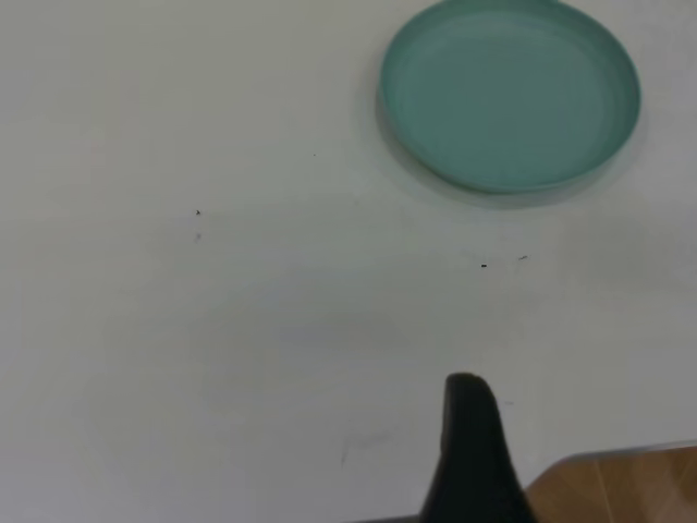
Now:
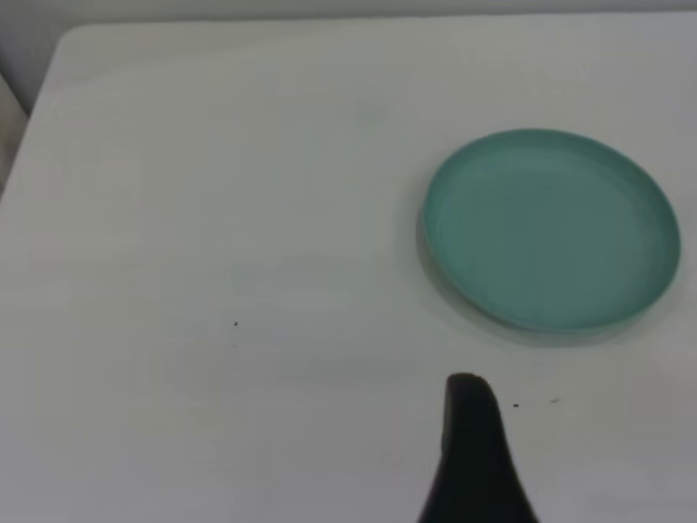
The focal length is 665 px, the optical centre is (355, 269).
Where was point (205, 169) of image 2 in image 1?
[149, 60]
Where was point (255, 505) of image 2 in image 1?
[233, 380]
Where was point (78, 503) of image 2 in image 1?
[55, 395]
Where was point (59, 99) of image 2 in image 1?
out of view
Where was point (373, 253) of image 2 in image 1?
[331, 132]
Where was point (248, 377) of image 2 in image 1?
[215, 262]
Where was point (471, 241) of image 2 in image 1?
[430, 111]
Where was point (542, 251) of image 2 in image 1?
[503, 115]
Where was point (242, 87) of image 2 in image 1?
out of view
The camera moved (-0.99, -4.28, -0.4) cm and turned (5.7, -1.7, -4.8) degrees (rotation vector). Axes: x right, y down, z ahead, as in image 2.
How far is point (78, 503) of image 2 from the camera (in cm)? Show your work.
Match in image 1: (55, 395)
Lens distortion: small
Corrected for the turn = (55, 395) rotated by (-5.7, 1.7, 4.8) degrees = (60, 438)
Disparity in y = 438 - 503 = -65 px
Pixels from centre = 438 - 269 = 169 px
Depth = (focal length · move down - pixels from centre · move ahead) / disparity = (665 · (-4.28) - 169 · (-0.4)) / (-65) = (-2846.2 - (-67.6)) / (-65) = -2778.6 / (-65) = 42.7 cm
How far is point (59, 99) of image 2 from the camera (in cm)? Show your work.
Match in image 1: out of view, so can't triangulate
Estimated depth ≈ 63.5 cm
